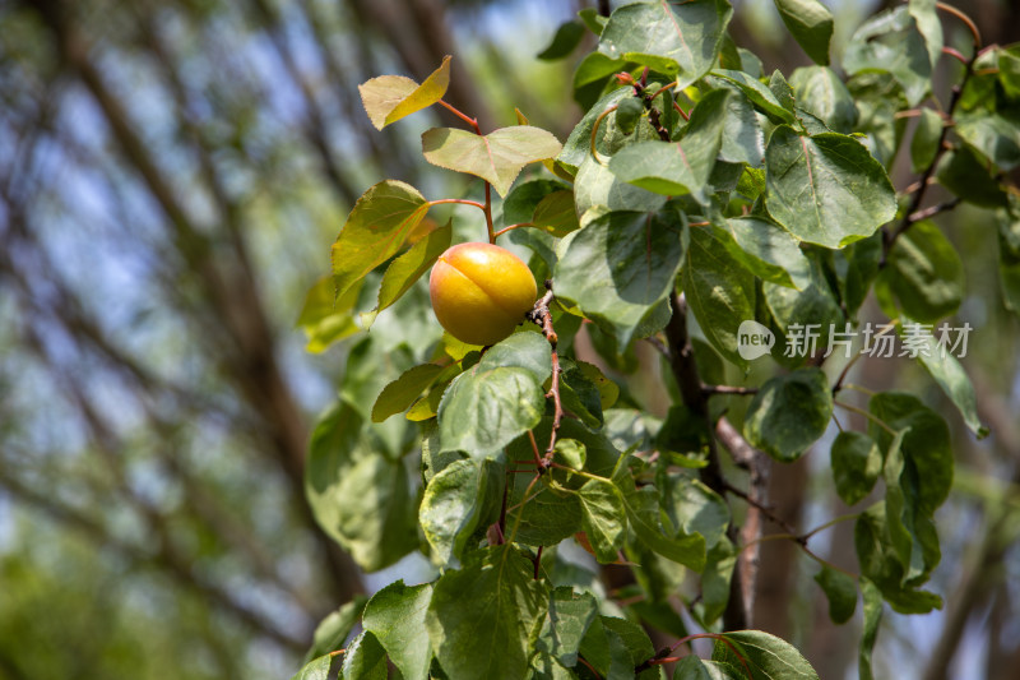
Of the tree branch seen at column 714, row 467 and the sunlit leaf seen at column 490, row 152, the one in front from the camera's view is the sunlit leaf.
Looking through the camera, the ripening apricot seen at column 481, row 292 is about fifty-two centimetres away.
The yellow-green leaf seen at column 402, row 95 lies at roughly fifty-four centimetres from the camera.
The nearer to the camera, of point column 921, row 440 and point column 607, row 246, is point column 607, row 246.
The distance between the lens and point column 385, row 223 is fifty-five centimetres.
From the sunlit leaf seen at column 490, row 152 to the yellow-green leaf seen at column 402, row 95 it is four centimetres.
The estimated depth of point column 861, row 260 from the camera is sixty-seven centimetres.
